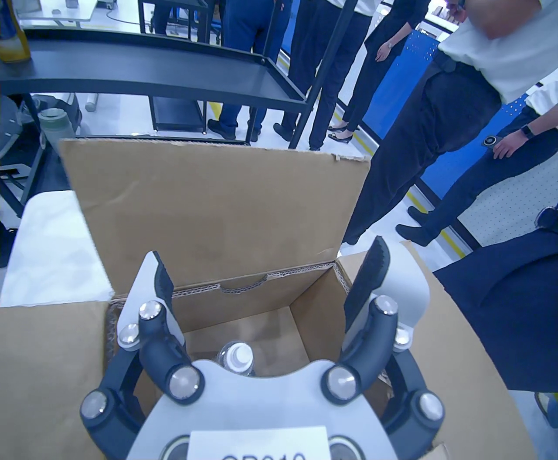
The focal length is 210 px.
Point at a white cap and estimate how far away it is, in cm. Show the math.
Position in the image: (239, 356)
Endpoints: (225, 357), (253, 357)
Apparent size = 253 - 225 = 28 px
Real size ≈ 2.2 cm
Depth = focal length · real size / apparent size = 210 · 2.2 / 28 = 16.5 cm
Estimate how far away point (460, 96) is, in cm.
61.8
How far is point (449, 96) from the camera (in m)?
0.63
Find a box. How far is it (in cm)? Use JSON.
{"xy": [246, 229], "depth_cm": 16.9}
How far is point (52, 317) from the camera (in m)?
0.13
